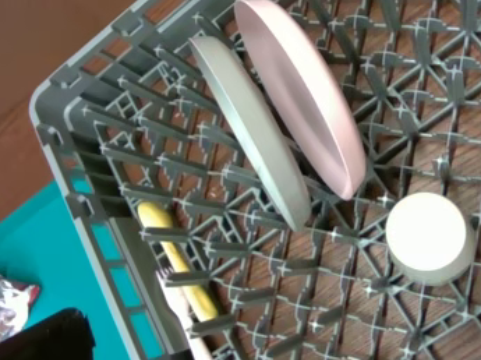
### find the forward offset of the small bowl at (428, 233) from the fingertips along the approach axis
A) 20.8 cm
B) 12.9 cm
A

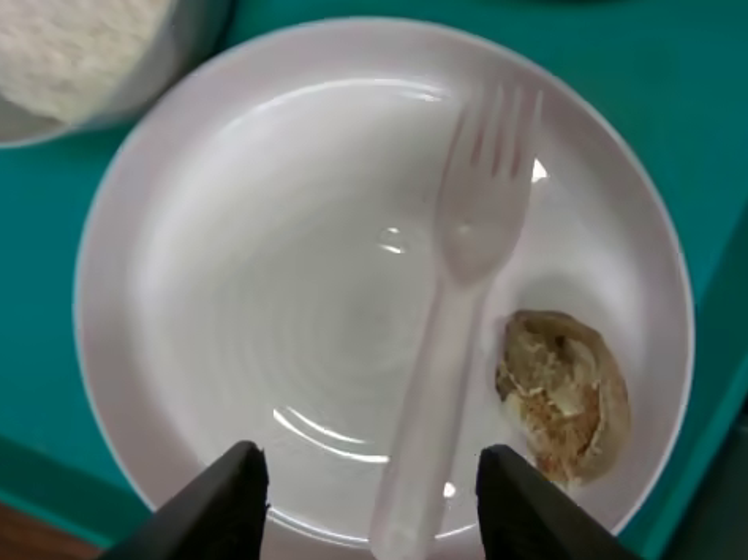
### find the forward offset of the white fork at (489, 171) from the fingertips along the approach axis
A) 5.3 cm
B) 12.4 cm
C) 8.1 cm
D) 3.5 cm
C

